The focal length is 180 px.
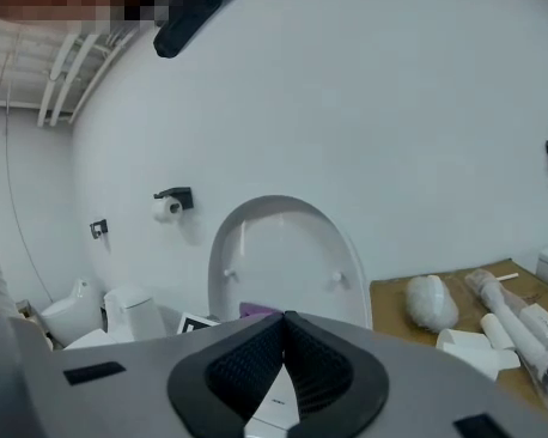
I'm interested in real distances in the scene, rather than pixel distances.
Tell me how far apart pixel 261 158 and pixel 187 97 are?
21.02 inches

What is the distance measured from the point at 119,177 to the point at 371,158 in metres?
1.51

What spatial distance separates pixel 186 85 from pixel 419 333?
127.4 centimetres

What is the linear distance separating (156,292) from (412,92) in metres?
1.67

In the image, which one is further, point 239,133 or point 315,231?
point 239,133

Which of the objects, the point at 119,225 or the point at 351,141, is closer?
the point at 351,141

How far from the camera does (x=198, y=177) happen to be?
78.0 cm

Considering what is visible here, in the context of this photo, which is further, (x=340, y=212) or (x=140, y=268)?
(x=140, y=268)

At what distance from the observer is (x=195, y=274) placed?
34.45 inches

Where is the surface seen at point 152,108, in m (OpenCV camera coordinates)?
(-0.703, -0.639, 0.851)

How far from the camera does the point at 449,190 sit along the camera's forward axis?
43.7 cm

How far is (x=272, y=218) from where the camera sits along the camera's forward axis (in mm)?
370

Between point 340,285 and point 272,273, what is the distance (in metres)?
0.15

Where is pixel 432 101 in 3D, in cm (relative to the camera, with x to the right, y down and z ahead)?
(51.2, -39.3, 41.2)

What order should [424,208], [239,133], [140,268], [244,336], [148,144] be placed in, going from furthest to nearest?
1. [140,268]
2. [148,144]
3. [239,133]
4. [424,208]
5. [244,336]

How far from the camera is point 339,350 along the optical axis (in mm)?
61

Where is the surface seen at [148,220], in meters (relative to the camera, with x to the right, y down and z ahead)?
(-0.745, 0.007, 0.967)

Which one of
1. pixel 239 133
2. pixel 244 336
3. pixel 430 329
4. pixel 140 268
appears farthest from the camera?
pixel 140 268

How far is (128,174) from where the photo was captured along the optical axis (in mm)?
1002

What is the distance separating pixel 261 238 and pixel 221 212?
42.6 centimetres

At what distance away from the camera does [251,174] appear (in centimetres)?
68.2

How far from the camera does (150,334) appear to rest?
756mm

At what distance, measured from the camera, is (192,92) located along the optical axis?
73.6cm
